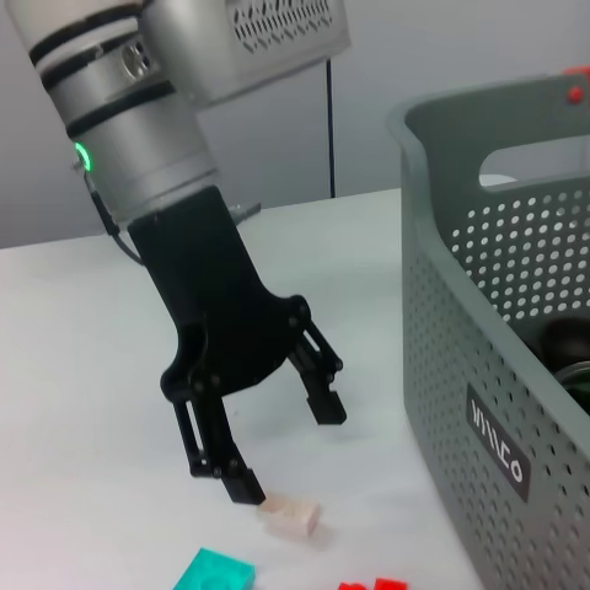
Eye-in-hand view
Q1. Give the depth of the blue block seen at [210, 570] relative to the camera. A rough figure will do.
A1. 38 cm.

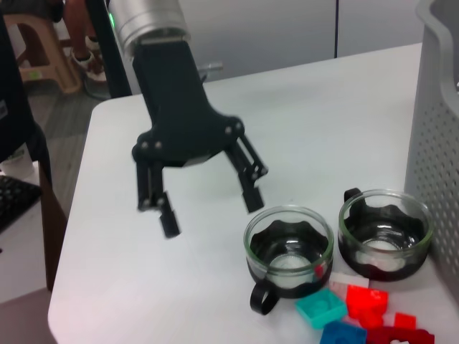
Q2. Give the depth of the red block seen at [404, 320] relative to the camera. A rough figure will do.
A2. 34 cm.

